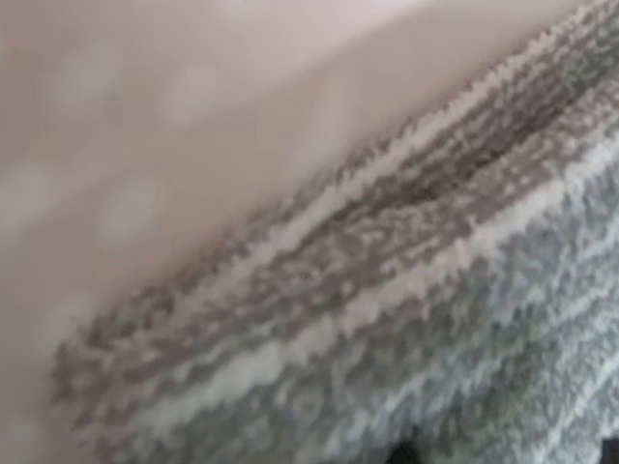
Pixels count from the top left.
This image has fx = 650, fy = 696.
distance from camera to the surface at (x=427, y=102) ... 10.6 centimetres.
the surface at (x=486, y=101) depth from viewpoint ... 10.9 centimetres.
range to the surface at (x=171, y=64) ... 8.9 centimetres.
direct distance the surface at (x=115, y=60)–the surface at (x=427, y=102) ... 4.5 centimetres.
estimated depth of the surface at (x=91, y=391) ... 9.5 centimetres.
